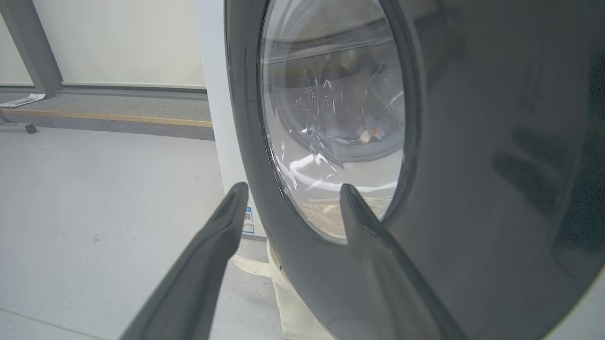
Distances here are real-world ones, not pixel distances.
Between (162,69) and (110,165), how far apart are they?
57.8cm

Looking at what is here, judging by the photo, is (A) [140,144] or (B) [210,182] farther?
(A) [140,144]

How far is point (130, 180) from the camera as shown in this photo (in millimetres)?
922

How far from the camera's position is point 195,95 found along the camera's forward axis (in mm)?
1308

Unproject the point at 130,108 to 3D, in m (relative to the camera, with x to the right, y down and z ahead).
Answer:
(-0.924, -0.312, 1.216)

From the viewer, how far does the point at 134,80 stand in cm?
127.9

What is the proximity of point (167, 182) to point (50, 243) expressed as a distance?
0.381 metres

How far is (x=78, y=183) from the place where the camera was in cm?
88.6

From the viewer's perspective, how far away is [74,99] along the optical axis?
1279 millimetres

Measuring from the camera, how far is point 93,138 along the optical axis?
1.193 meters

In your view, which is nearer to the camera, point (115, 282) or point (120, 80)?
point (115, 282)

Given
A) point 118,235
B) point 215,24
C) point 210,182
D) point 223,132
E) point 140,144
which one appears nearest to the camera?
point 215,24

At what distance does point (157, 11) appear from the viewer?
1068 mm

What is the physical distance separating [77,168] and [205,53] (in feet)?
3.264

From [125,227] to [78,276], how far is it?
0.174 m

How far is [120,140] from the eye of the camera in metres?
1.184

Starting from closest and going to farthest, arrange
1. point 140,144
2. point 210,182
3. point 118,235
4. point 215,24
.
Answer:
point 215,24, point 118,235, point 210,182, point 140,144

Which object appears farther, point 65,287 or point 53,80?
point 53,80

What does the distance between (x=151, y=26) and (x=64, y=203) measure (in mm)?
900

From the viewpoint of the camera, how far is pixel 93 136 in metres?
1.210

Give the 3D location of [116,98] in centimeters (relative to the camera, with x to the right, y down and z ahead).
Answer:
(-107.1, -39.0, 129.3)

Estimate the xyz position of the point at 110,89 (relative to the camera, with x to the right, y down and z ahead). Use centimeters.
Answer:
(-113.9, -45.6, 133.0)

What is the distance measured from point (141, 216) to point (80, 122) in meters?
0.892
